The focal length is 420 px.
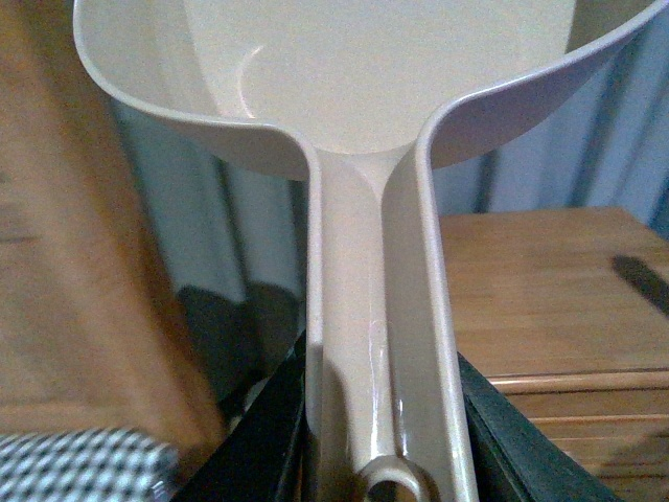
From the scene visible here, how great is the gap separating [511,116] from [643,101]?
789mm

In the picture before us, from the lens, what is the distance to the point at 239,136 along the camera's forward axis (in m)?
0.108

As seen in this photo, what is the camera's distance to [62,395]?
1.450ft

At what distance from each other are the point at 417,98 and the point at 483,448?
5.76 inches

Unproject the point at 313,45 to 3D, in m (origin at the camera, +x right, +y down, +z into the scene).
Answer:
(-0.010, -0.098, 0.192)

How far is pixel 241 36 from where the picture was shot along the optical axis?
20.1 cm

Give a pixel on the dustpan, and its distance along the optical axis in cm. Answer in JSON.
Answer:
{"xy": [397, 94], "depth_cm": 17.9}

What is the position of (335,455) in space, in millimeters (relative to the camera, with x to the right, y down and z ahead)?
(0, 35, 74)

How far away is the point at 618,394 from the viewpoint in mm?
502

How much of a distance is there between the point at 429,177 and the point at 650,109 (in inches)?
32.72

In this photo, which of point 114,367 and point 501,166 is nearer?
point 114,367

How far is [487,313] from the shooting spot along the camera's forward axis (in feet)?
1.962

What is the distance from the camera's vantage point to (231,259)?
0.813m

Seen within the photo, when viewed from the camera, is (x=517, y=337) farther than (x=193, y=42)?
Yes

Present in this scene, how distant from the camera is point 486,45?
0.175 metres

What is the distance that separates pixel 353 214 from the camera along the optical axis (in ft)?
0.353

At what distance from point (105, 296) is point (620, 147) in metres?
0.857

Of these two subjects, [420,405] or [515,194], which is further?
[515,194]
